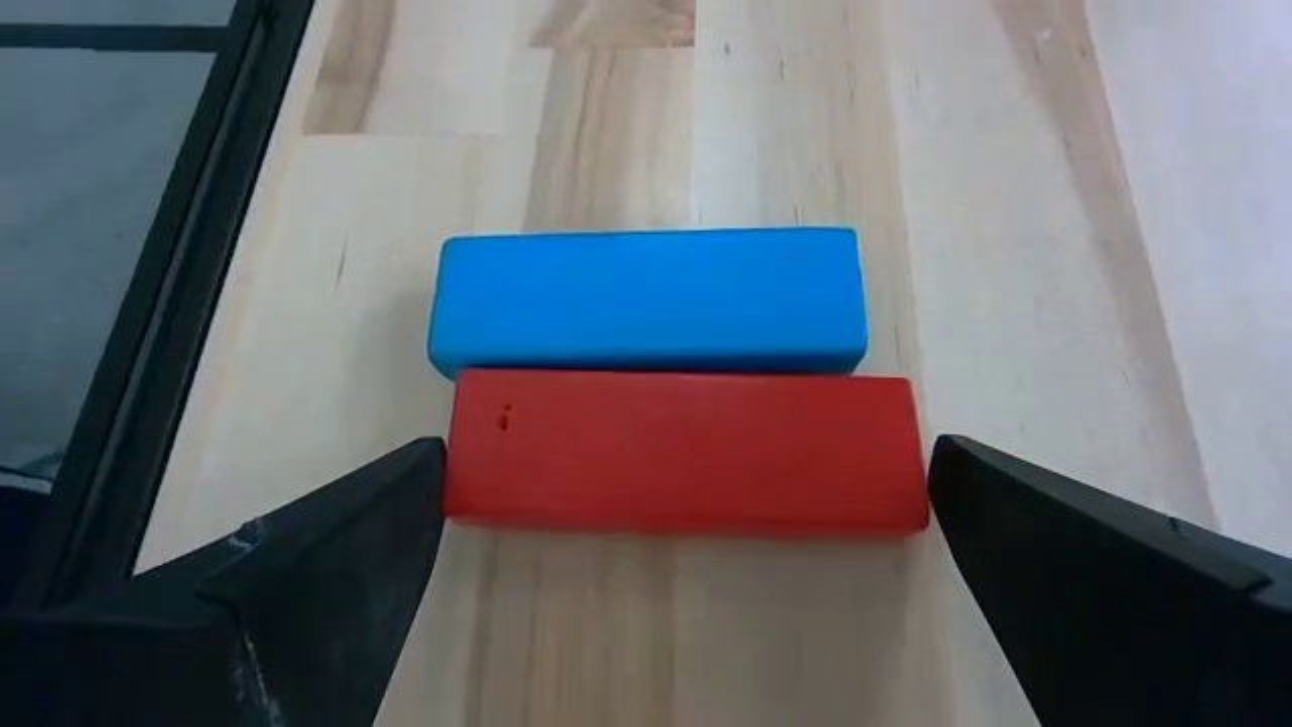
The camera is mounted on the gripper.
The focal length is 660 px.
Operator: Measure the width of the blue block @ [711, 299] from the image. Report lengths in centimeters. Digits only.
Robot: 2.5
Operator: Measure the width of the red block @ [590, 451] from the image. Report lengths in centimeters. Digits only.
Robot: 2.5
Operator: For this image, determine the depth of the red block @ [590, 451]. Report lengths in centimeters. Digits only.
Robot: 10.6
Operator: What's the real length of the blue block @ [711, 299], longest dimension in centimeters? Digits only.
Robot: 7.4
